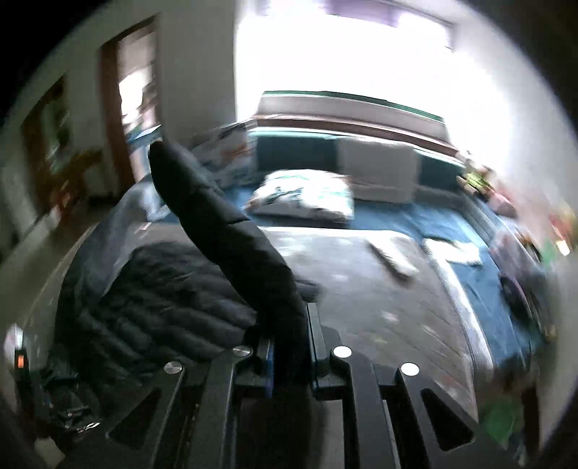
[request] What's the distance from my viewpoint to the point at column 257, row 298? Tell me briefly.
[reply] I'd say 9.0 centimetres.
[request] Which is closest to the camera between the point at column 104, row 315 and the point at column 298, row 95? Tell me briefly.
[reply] The point at column 104, row 315 is closer to the camera.
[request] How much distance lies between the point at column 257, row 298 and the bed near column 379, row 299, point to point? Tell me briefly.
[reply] Roughly 42.2 centimetres.
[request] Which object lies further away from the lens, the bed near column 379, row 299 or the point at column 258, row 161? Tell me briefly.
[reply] the point at column 258, row 161
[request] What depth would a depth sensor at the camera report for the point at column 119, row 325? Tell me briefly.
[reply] Its depth is about 32.4 centimetres.
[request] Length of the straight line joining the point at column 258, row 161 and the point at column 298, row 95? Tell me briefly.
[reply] Close to 102.3 centimetres.
